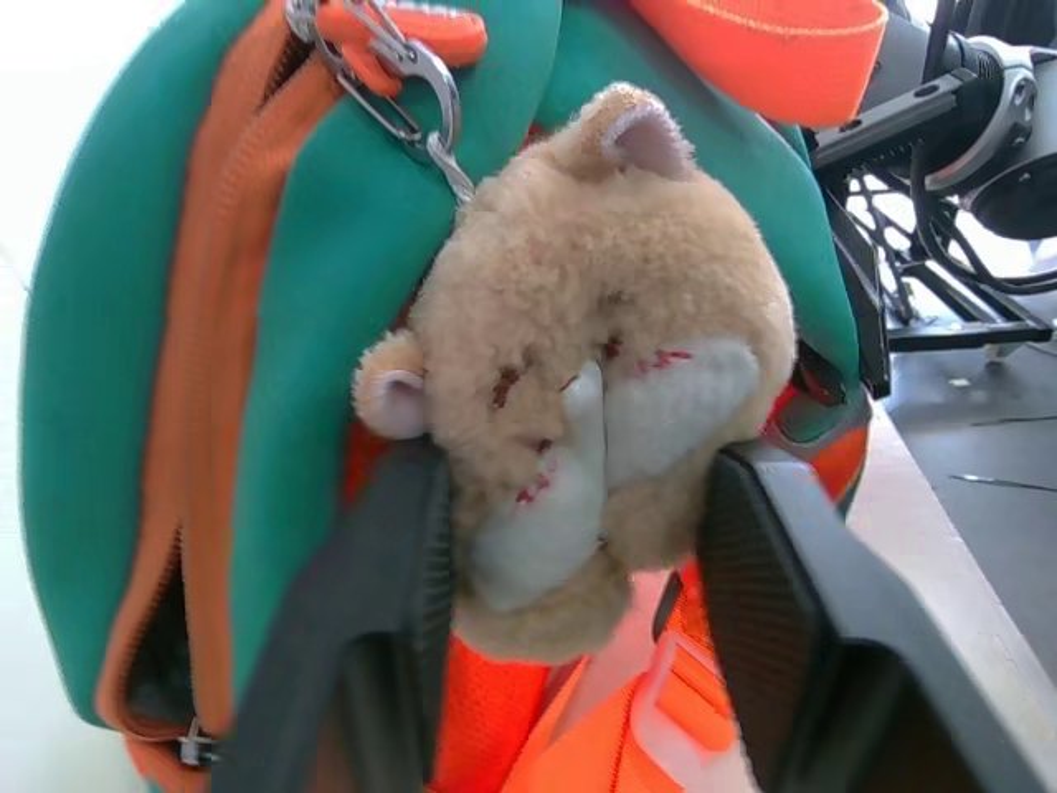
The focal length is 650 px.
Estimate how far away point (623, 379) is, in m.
0.084
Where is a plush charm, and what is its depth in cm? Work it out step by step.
Location: (601, 331)
Edges: (425, 281), (708, 468)
Apparent span = sqrt((708 - 425)^2 + (468 - 281)^2) = 339 px
Actual span: about 4.5 cm
Distance = focal length * actual span / apparent span = 650 * 4.5 / 339 = 8.6 cm
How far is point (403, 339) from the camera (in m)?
0.087
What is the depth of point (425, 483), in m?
0.077
